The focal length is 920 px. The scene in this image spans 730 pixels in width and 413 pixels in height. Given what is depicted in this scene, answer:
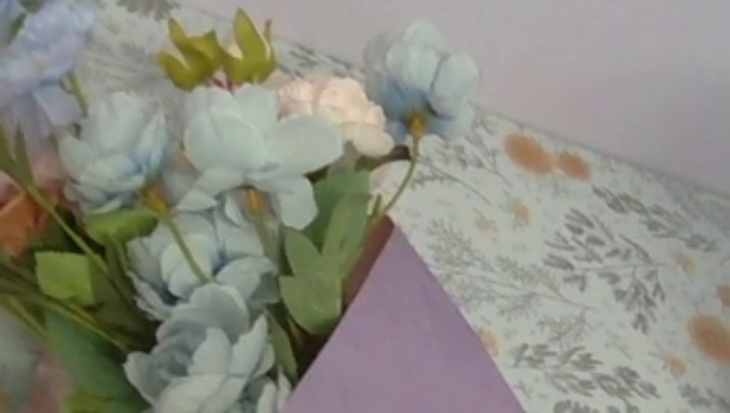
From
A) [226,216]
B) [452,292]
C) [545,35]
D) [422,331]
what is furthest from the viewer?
[545,35]

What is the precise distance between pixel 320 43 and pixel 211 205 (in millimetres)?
328

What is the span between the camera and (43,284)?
36.1 centimetres

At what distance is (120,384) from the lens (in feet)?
1.232

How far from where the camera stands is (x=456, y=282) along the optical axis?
597 millimetres

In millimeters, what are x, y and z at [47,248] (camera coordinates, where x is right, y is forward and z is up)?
(-137, 381, -17)

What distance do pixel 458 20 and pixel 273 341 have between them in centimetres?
37.6

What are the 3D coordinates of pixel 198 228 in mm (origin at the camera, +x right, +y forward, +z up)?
(-71, 385, -9)

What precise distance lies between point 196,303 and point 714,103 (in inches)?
19.87

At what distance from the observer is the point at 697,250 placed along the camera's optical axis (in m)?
0.742

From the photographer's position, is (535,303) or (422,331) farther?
(535,303)

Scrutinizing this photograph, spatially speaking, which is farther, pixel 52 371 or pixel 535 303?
pixel 535 303

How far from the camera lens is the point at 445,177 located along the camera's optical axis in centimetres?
66.3

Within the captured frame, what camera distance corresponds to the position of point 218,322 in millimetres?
369

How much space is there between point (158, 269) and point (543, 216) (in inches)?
14.62

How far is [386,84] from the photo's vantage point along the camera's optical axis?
1.494 feet

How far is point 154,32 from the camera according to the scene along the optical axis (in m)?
0.623

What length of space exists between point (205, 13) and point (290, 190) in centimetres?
31.3

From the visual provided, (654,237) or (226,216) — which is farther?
(654,237)

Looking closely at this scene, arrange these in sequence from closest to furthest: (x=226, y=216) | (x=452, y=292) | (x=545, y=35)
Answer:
(x=226, y=216), (x=452, y=292), (x=545, y=35)

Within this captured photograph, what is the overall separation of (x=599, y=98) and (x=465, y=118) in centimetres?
29.8

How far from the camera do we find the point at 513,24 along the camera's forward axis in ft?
2.258

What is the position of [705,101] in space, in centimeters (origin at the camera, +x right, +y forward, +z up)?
(24.2, 74.2, 7.5)
